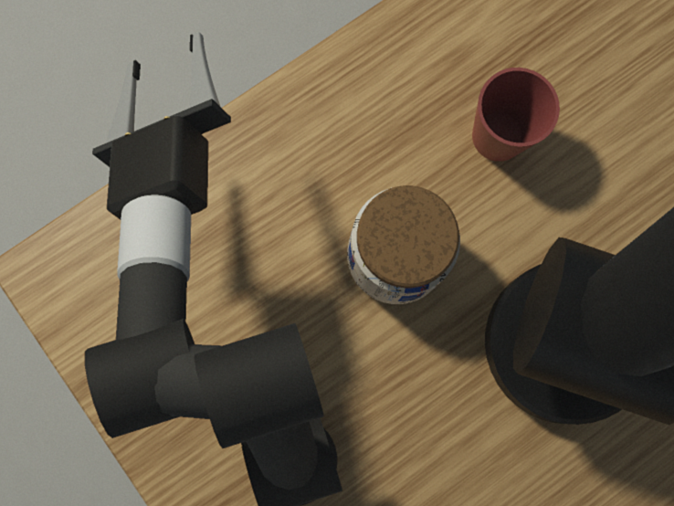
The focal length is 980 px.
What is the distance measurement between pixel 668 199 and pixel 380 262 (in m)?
0.305

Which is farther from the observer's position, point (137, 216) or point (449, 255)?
point (449, 255)

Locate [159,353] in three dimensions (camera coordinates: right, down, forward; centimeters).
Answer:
(-10.5, 6.0, 58.0)

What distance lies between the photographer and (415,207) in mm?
785

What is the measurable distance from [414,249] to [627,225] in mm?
239

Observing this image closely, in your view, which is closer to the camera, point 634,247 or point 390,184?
point 634,247

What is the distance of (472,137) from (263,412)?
0.436 meters

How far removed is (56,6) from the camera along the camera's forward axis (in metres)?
1.629

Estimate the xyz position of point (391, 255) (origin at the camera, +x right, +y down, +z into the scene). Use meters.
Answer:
(0.043, 0.002, 0.778)

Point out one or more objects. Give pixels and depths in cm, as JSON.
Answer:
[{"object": "cup", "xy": [513, 113], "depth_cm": 89.9}, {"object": "jar", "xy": [403, 244], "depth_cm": 78.0}]

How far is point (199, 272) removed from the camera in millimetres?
878

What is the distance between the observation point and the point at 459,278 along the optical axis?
88.5 centimetres

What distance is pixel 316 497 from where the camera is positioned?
2.359 feet

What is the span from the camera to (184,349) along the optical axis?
0.580 meters

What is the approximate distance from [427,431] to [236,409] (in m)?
0.351

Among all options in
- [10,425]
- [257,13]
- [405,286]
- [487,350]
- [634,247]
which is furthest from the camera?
[257,13]

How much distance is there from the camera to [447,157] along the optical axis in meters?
0.903

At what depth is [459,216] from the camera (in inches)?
35.21
